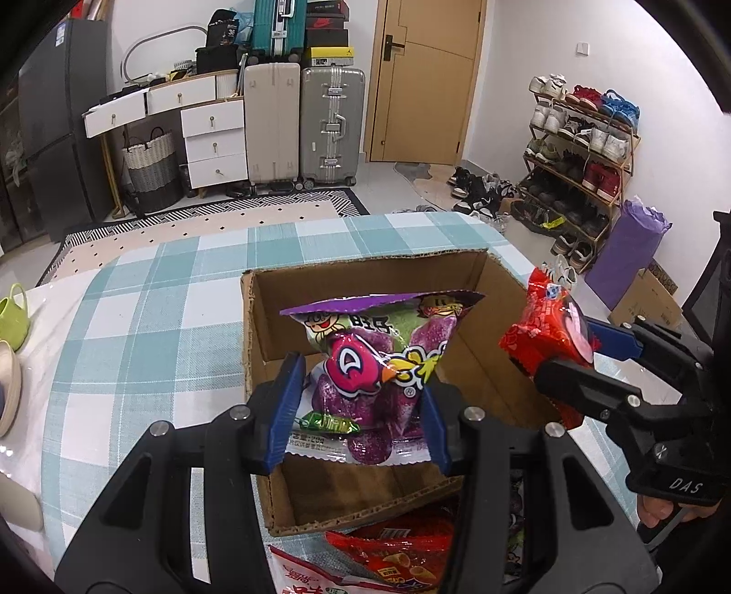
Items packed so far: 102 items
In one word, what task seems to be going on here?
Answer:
Packing
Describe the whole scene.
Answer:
A gripper holds a shiny, colourful snack packet above a table with a checked cloth, where an open container and other packets can be seen. A second gripper on the right holds a red packet. Behind the table is a room with luggage, a white desk with drawers, a wooden door and a rack full of shoes.
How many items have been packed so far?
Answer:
102 items
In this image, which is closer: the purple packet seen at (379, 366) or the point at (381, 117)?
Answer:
The purple packet seen at (379, 366) is nearer.
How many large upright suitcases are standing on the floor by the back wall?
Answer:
There are two large suitcases standing on the floor.
